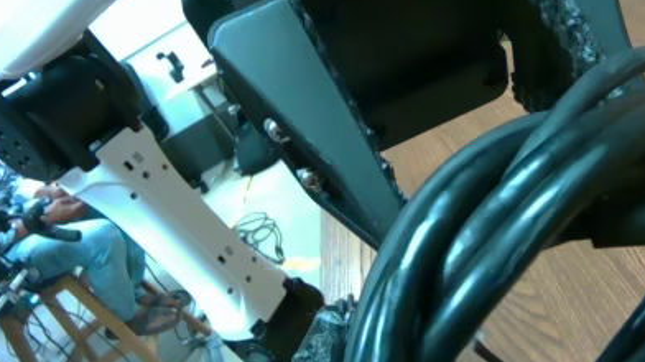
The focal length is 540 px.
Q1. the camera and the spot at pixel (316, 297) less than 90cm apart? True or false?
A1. True

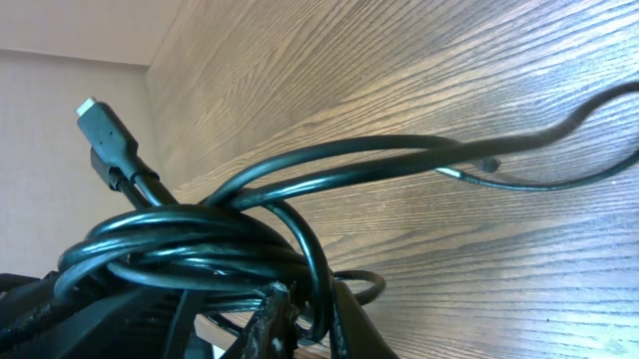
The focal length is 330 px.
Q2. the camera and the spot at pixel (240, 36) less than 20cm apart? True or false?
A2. False

